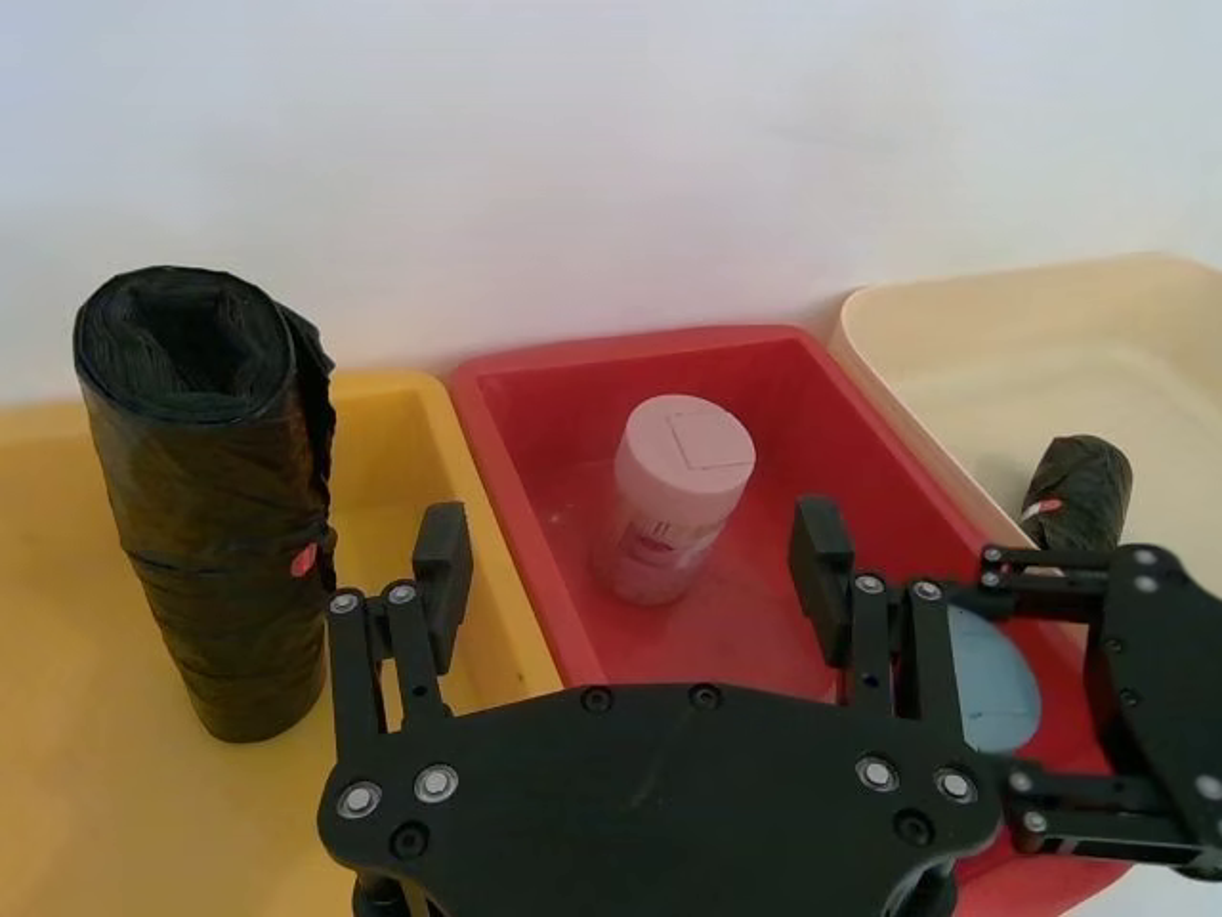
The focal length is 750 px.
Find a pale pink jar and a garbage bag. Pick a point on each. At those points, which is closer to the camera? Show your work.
Pale pink jar: at (674, 495), depth ≈ 27.4 cm
Garbage bag: at (212, 518), depth ≈ 16.1 cm
Compare the depths: 16.1 < 27.4
Closer to the camera: garbage bag
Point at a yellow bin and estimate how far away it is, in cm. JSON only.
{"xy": [77, 765], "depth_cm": 23.2}
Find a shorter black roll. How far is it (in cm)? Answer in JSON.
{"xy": [1077, 490], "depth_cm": 40.1}
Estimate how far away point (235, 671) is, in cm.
21.5
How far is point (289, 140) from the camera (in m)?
0.21
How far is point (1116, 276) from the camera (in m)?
0.54
